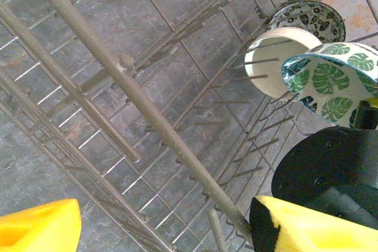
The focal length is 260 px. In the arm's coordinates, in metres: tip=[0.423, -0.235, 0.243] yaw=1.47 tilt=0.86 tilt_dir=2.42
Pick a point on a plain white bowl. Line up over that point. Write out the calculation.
Plain white bowl: pixel (277, 59)
Where the gripper would land: (47, 184)
Offset right in the picture ≈ 0.287 m
Offset up in the picture ≈ 0.171 m
Picture right, in the arm's axes = (cos(yaw), sin(yaw)) = (cos(1.47), sin(1.47)) = (0.101, 0.995)
Picture up, in the arm's axes = (-sin(yaw), cos(yaw)) = (-0.995, 0.101)
Move = offset right × picture right + offset up × picture up = 0.287 × (0.101, 0.995) + 0.171 × (-0.995, 0.101) = (-0.141, 0.303) m
New position = tip + move = (0.423, -0.235) + (-0.141, 0.303) = (0.282, 0.068) m
Distance to move = √((-0.141)² + 0.303²) = 0.334 m
Lined up before moving (within 0.02 m)? 0.334 ≥ 0.02, so no
